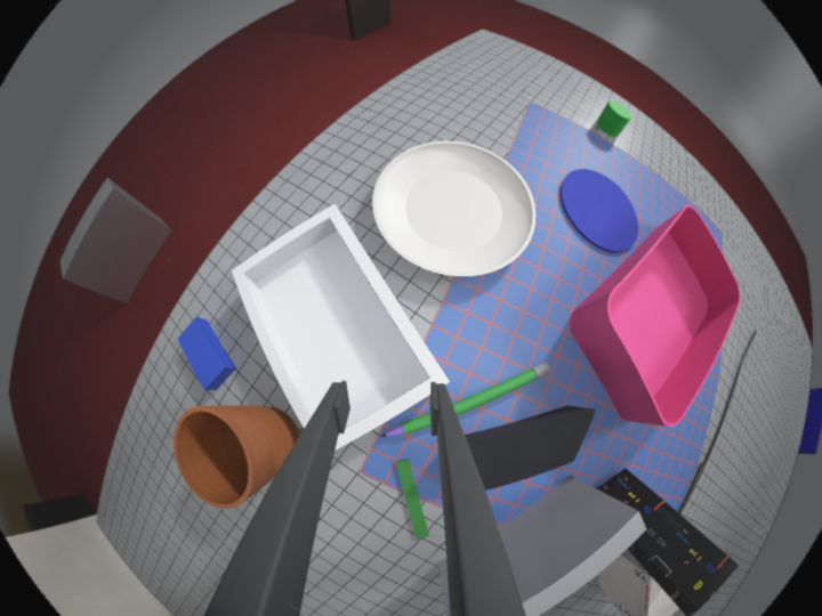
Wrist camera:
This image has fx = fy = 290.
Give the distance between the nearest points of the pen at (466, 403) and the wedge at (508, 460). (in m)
0.015

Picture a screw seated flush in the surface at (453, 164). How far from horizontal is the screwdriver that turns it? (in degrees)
69

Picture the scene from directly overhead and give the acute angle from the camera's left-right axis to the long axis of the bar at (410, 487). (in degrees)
77

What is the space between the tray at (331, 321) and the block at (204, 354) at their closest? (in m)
0.046

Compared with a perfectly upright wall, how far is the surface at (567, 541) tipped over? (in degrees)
0

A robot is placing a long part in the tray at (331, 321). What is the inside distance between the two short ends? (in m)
0.138

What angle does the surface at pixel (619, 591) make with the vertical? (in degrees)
0

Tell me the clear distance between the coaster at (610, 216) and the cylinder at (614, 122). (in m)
0.095

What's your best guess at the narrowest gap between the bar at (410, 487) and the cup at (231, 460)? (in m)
0.075

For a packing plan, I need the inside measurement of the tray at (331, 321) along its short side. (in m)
0.081

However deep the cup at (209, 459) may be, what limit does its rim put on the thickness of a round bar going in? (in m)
0.055

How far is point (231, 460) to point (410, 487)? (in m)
0.134

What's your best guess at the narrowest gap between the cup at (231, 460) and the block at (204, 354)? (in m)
0.038

